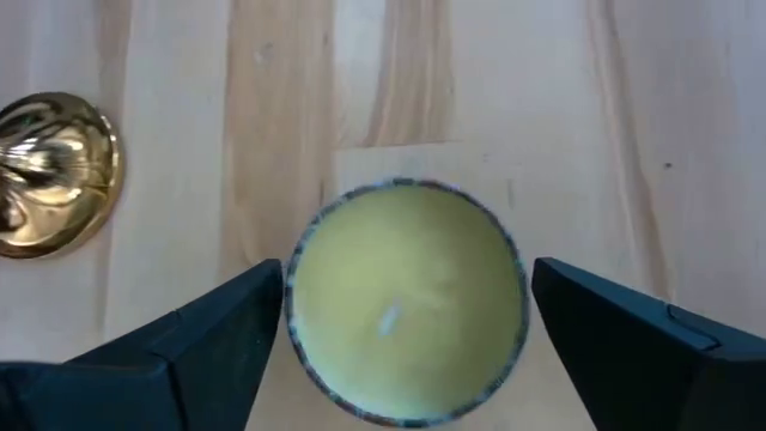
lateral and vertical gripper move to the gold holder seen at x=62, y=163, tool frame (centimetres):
left 12.7 / up 2.3
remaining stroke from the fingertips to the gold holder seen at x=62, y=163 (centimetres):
4.2
